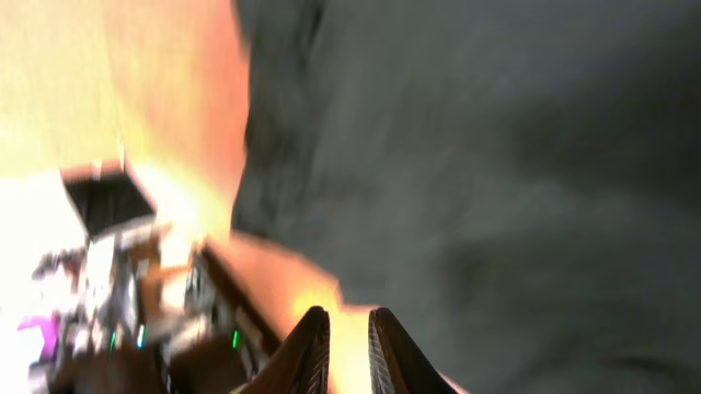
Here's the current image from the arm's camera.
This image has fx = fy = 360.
Query: Point <265, 103> from point <480, 141>, distance?
a) 14 in
b) 7 in
Result: b
Query: So how far away from us is point <480, 141> in this picture?
a) 6 in
b) 3 in
c) 4 in
Result: a
Query: From point <287, 213>, how far is point <423, 178>?
a) 5 in
b) 3 in
Result: a
Query: What distance separates point <474, 269> from the camera?
a) 10 in
b) 7 in
Result: b
Query: From where the camera stands, is point <457, 180> or point <265, 224> closer?
a) point <265, 224>
b) point <457, 180>
Result: b
Query: Which is farther out, point <287, 213> or point <423, 178>?
a) point <287, 213>
b) point <423, 178>
Result: a
Query: how far between point <474, 269> and point <265, 224>
a) 8 in
b) 4 in
c) 3 in
d) 14 in
Result: a
Query: What's the depth to point <265, 103>?
a) 11 in
b) 19 in
Result: a
